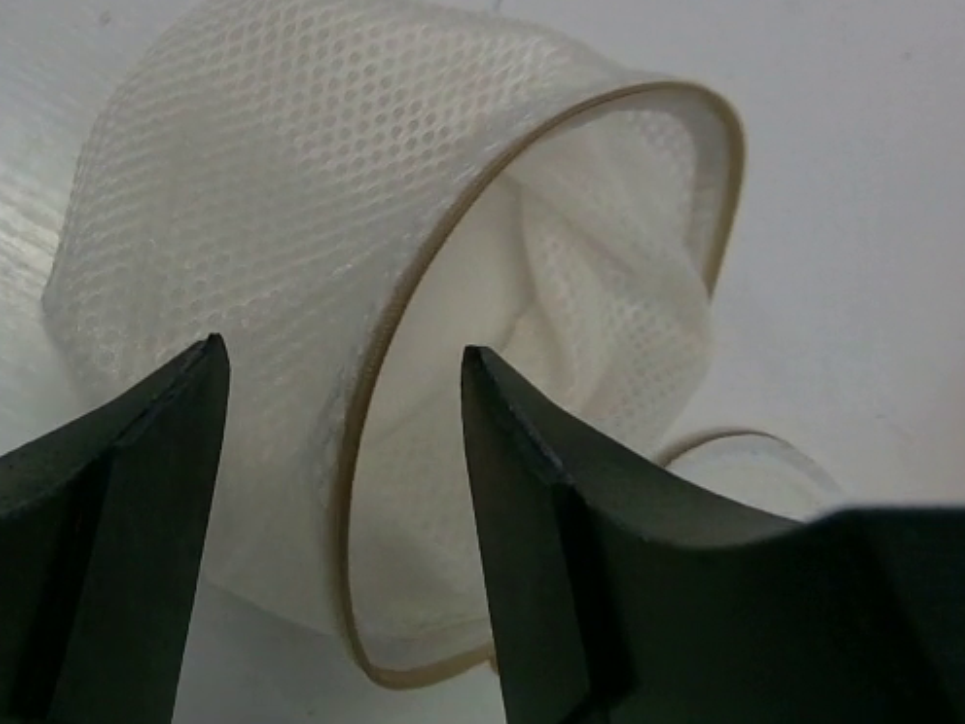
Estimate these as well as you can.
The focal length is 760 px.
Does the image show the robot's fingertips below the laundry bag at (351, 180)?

yes

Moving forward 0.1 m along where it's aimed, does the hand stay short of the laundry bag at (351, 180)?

no

